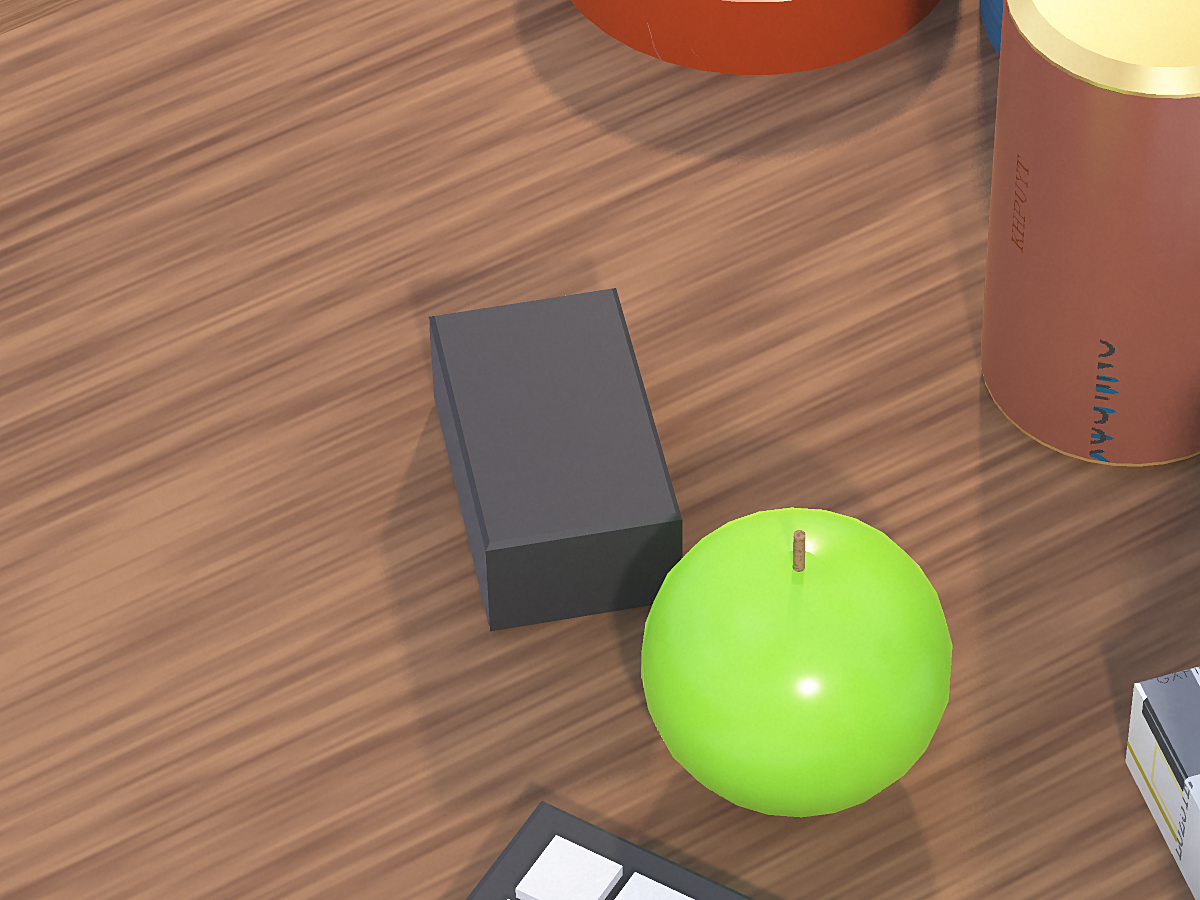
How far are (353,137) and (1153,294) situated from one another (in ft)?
0.736

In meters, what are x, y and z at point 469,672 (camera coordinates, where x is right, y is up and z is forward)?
(-0.029, -0.049, 0.952)

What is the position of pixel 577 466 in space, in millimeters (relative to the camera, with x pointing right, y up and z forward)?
(-5, -4, 954)

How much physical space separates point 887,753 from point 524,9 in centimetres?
28.2

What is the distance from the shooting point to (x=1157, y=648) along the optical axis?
0.954 meters

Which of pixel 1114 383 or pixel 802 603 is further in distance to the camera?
pixel 1114 383

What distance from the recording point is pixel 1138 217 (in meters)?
0.928

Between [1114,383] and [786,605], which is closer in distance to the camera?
[786,605]

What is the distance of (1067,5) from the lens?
0.915 m

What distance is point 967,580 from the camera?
3.176 ft

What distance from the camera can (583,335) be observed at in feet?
3.219

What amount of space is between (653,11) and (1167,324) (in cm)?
18.6

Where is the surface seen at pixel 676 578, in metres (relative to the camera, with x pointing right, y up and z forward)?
(0.016, -0.027, 0.904)

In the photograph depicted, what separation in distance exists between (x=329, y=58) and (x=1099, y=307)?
235mm

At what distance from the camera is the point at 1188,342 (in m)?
0.957

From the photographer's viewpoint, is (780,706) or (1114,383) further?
(1114,383)

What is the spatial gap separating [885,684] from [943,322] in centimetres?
15.9

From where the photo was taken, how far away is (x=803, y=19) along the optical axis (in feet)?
3.512

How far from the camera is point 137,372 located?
101.6cm

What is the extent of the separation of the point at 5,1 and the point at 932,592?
126.9 centimetres

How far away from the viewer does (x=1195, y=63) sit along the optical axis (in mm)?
902
